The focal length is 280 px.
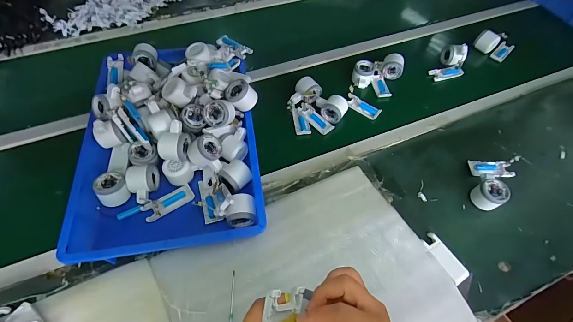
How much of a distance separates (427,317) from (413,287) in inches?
2.09

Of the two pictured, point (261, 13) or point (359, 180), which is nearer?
point (359, 180)

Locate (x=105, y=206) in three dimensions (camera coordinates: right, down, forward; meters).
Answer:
(-0.371, 0.094, 0.584)

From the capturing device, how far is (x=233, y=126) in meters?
0.65

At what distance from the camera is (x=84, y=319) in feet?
1.60

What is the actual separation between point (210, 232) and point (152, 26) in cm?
74.3

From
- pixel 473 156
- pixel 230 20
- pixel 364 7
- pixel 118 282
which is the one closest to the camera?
pixel 118 282

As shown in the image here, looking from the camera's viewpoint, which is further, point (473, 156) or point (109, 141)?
point (473, 156)

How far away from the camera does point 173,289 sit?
1.726 ft

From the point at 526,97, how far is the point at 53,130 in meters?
1.29

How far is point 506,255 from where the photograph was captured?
0.59 m

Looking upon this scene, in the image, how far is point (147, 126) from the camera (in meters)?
0.62

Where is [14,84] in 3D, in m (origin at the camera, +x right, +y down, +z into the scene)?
(-0.805, -0.226, 0.840)

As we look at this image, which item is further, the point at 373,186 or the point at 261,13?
the point at 261,13

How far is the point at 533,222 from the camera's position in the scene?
0.65 meters

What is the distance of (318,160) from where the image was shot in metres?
0.70

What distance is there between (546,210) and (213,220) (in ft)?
2.50

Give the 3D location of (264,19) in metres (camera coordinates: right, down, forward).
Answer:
(-0.081, -0.511, 1.027)

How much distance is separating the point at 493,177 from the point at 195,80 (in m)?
0.71

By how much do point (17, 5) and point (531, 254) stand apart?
5.259 feet

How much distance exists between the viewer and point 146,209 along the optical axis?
1.945 feet

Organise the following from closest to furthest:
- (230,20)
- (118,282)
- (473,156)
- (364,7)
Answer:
(118,282)
(473,156)
(230,20)
(364,7)

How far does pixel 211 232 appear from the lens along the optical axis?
58.2 centimetres
